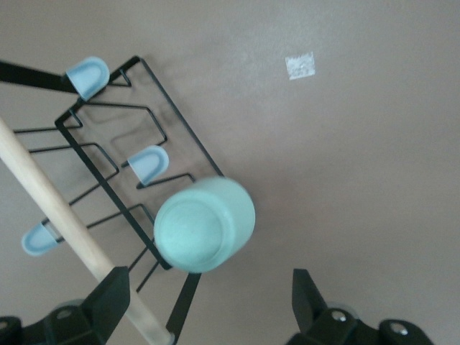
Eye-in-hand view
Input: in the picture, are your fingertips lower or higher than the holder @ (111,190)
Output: The fingertips are lower in the picture.
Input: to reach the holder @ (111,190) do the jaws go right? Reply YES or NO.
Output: NO
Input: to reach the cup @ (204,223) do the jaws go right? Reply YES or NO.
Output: NO
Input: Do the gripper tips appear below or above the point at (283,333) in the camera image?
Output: The gripper tips appear above the point at (283,333) in the camera image.
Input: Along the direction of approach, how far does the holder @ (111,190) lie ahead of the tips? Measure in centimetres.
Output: 18.3 centimetres or so.
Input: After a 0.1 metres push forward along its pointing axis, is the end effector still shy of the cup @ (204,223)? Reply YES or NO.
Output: NO
